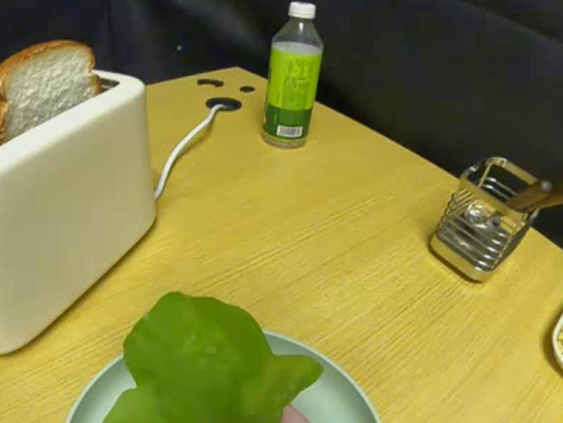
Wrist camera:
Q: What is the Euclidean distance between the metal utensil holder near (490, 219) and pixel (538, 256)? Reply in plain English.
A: 146 mm
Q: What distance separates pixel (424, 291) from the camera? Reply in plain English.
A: Roughly 405 mm from the viewpoint.
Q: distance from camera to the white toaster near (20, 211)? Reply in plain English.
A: It's 249 mm away.
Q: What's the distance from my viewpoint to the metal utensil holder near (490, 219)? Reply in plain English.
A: Close to 386 mm.
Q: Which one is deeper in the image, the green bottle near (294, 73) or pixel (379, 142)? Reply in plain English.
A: My answer is pixel (379, 142).
